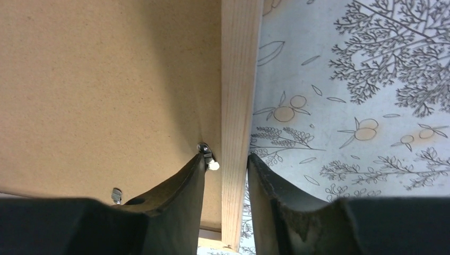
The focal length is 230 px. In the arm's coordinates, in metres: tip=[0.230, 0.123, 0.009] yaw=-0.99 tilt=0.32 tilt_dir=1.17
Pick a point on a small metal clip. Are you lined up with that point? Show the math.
Small metal clip: at (208, 156)
Where the gripper would land: (225, 158)
Error right in the image ~ -0.011 m
Error up in the image ~ 0.001 m
Image right, in the arm's axes = (cos(yaw), sin(yaw)) = (cos(-0.99), sin(-0.99)) = (0.549, -0.836)
Image up, in the arm's axes = (-sin(yaw), cos(yaw)) = (0.836, 0.549)
Move = error right * image right + error up * image up = -0.011 * (0.549, -0.836) + 0.001 * (0.836, 0.549) = (-0.005, 0.010) m
New position = tip + move = (0.230, 0.123) + (-0.005, 0.010) = (0.225, 0.133) m
Length of the move = sqrt((-0.005)**2 + 0.010**2) = 0.011 m
Lined up (within 0.02 m)? 0.011 < 0.02, so yes
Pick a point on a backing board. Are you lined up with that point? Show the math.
Backing board: at (106, 79)
Where the gripper would land: (225, 158)
Error right in the image ~ -0.067 m
Error up in the image ~ 0.050 m
Image right, in the arm's axes = (cos(yaw), sin(yaw)) = (cos(-0.99), sin(-0.99)) = (0.549, -0.836)
Image up, in the arm's axes = (-sin(yaw), cos(yaw)) = (0.836, 0.549)
Move = error right * image right + error up * image up = -0.067 * (0.549, -0.836) + 0.050 * (0.836, 0.549) = (0.005, 0.083) m
New position = tip + move = (0.230, 0.123) + (0.005, 0.083) = (0.235, 0.206) m
Length of the move = sqrt(0.005**2 + 0.083**2) = 0.083 m
Lined up (within 0.02 m)? 0.083 >= 0.02, so no
